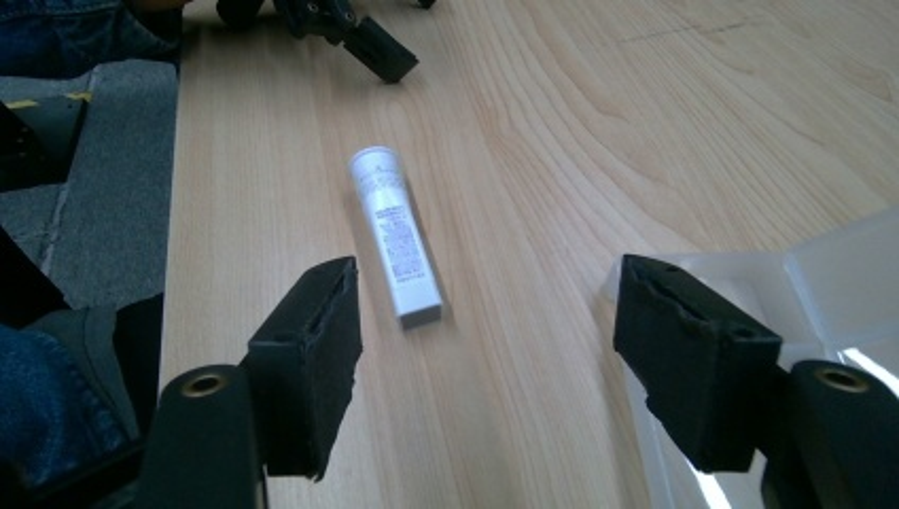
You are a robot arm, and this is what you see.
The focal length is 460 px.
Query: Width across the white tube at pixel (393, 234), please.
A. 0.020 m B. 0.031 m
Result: A
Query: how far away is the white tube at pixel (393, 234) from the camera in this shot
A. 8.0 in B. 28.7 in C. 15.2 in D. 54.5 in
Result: A
